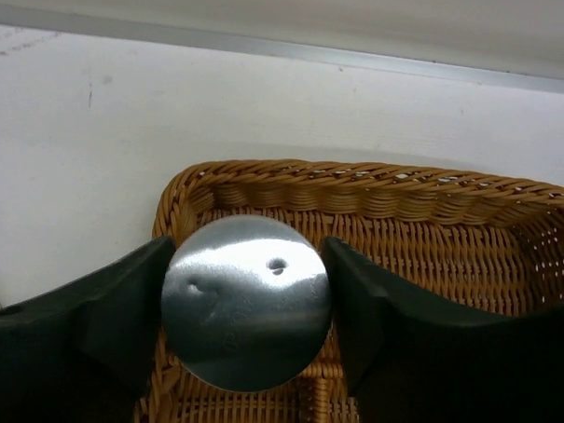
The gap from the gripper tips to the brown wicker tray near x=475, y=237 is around 22.1 cm.
